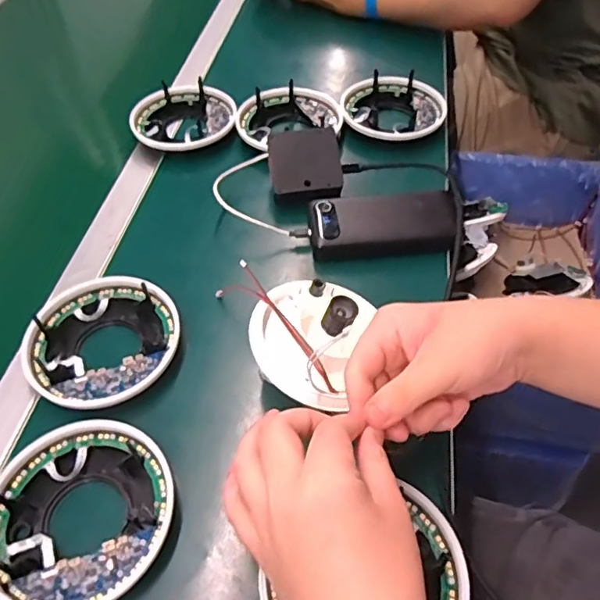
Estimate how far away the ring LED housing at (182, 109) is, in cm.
68.9
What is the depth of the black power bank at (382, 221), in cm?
56.3
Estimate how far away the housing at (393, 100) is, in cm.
69.5
